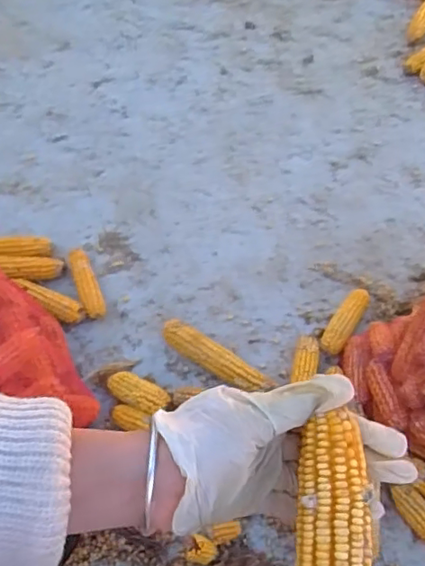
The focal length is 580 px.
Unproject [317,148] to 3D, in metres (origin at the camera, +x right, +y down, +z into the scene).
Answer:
(0.217, -0.268, 1.318)

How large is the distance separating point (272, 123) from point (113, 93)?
0.346 meters

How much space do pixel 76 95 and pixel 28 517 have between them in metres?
1.176

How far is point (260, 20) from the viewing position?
61.43 inches

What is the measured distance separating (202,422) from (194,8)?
1.436 m

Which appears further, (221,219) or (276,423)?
(221,219)

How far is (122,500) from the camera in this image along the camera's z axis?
0.999 feet

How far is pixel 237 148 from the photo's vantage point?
4.251 feet

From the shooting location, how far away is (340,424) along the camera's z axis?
12.99 inches

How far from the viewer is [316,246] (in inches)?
45.85

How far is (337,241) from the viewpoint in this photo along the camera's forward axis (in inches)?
46.34

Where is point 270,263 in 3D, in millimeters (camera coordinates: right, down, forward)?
(106, -27, 1126)

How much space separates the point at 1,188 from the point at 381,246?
0.740m

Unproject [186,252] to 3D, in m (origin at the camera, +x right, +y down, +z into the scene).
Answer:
(-0.051, -0.047, 1.116)

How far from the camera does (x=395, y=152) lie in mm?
1360

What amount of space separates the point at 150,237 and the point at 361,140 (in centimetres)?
53.9

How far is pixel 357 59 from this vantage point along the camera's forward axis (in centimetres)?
153.9

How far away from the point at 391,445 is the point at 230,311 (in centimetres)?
70.2

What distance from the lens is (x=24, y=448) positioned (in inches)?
10.96

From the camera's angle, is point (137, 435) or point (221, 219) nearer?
point (137, 435)
